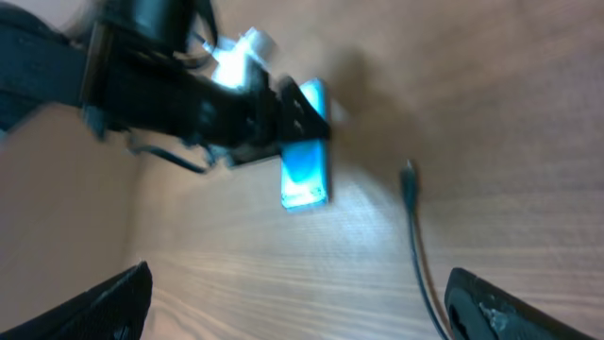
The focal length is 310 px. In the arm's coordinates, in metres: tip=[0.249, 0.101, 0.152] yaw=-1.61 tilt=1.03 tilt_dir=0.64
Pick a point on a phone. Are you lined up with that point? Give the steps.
Phone: at (305, 160)
Where the gripper would land if it went straight down: (478, 273)
Offset right in the picture: about -0.153 m
Offset up in the picture: about 0.114 m
Picture right, in the arm's axes = (cos(yaw), sin(yaw)) = (cos(-1.61), sin(-1.61)) = (-0.039, -0.999)
Picture up, in the arm's axes = (-sin(yaw), cos(yaw)) = (0.999, -0.039)
Move = offset right * picture right + offset up * picture up = -0.153 * (-0.039, -0.999) + 0.114 * (0.999, -0.039) = (0.120, 0.148) m
Target = tip + move = (0.249, 0.101) + (0.120, 0.148) = (0.369, 0.249) m
Distance to move = sqrt(0.120^2 + 0.148^2) = 0.191 m
Lined up (within 0.02 m)? 0.191 >= 0.02, so no
